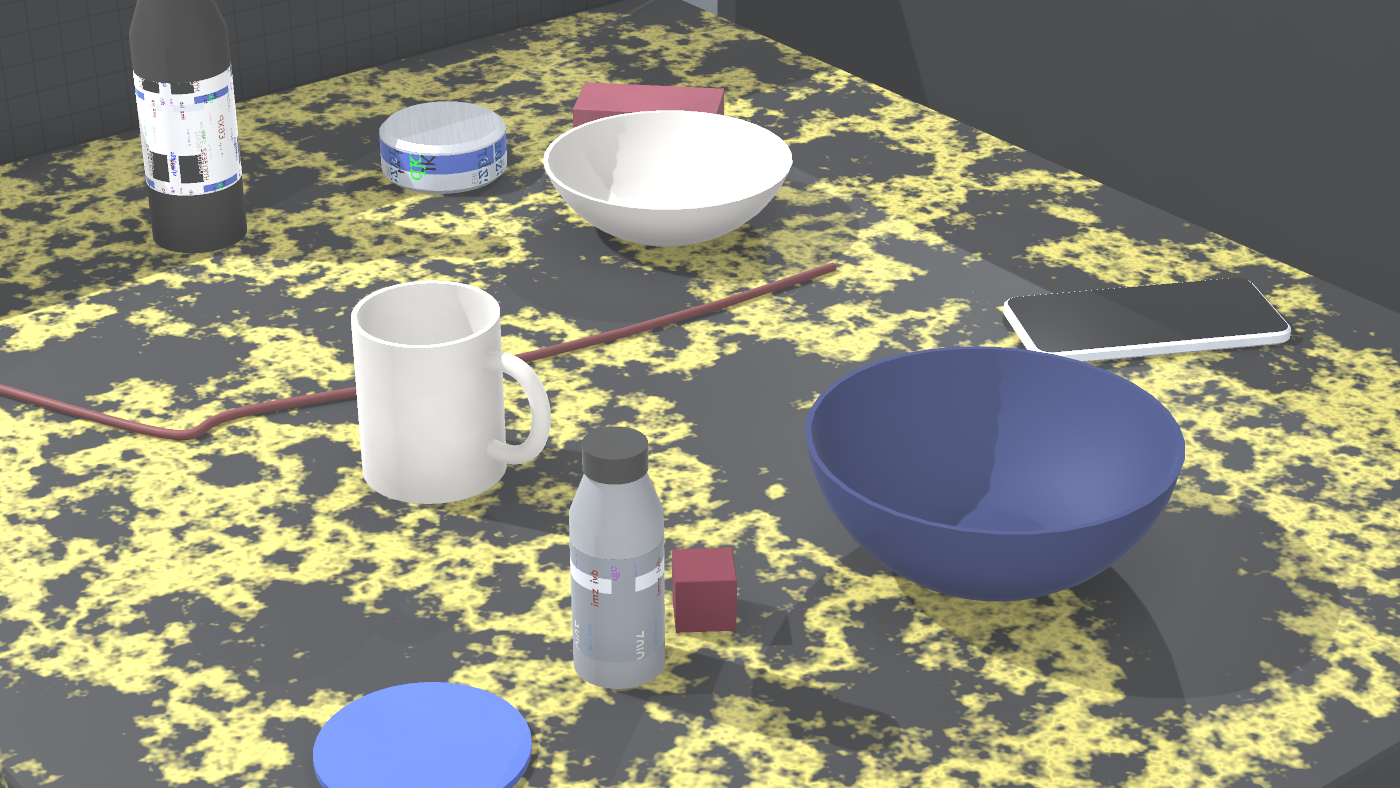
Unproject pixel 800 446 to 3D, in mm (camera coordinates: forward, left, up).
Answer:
(1344, -55, -29)

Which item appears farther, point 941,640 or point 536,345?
point 536,345

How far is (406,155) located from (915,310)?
14.54 inches

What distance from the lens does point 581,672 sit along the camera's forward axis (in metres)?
1.152

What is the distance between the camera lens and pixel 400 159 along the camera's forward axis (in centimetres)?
163.1

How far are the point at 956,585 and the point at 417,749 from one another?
267mm

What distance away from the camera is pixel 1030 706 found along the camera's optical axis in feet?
3.719

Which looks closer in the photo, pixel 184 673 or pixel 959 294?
pixel 184 673

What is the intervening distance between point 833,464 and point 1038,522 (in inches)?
4.43

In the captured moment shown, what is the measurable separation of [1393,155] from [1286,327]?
0.171 m

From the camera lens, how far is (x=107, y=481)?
1311 millimetres

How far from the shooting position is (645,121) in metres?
1.642

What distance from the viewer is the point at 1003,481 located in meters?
1.289

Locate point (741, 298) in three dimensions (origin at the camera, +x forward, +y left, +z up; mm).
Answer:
(1493, -25, 58)

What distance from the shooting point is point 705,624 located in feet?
3.886

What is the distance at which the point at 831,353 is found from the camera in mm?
1439

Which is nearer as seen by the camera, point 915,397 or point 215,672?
point 215,672

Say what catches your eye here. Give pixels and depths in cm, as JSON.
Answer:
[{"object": "bowl", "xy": [993, 467], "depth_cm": 129.3}, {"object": "mug", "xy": [437, 392], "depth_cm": 126.0}]
